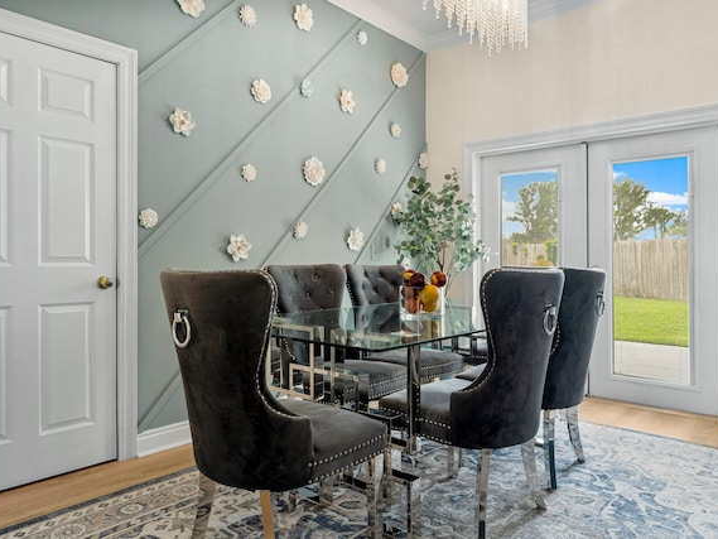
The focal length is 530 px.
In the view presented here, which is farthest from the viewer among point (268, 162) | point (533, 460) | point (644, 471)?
point (268, 162)

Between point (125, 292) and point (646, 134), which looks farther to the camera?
point (646, 134)

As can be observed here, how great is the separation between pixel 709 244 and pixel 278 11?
10.6ft

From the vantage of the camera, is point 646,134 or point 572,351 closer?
point 572,351

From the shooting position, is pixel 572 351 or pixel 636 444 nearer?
pixel 572 351

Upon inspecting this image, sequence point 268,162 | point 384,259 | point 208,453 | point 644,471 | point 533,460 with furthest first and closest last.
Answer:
point 384,259, point 268,162, point 644,471, point 533,460, point 208,453

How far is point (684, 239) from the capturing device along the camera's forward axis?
353 cm

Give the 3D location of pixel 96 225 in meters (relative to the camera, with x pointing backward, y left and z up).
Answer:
(-2.70, 1.33, 0.22)

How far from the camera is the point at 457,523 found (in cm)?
203

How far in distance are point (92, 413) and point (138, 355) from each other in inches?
13.7

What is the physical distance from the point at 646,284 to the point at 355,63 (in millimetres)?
2712

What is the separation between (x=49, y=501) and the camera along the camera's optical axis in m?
2.29

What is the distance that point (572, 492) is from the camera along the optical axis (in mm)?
2282

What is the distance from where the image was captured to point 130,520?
6.85ft

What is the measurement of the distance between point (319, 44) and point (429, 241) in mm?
1694

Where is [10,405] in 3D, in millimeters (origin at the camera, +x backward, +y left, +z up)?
(-2422, 1577, -617)

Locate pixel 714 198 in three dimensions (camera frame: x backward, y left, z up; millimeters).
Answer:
(-3387, -2325, 462)

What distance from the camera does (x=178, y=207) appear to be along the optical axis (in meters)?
3.00

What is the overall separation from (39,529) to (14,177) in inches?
59.5

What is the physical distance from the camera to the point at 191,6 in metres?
3.01

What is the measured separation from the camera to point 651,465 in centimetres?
260

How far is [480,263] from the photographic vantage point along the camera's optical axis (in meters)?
4.61

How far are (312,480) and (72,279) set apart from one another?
69.4 inches
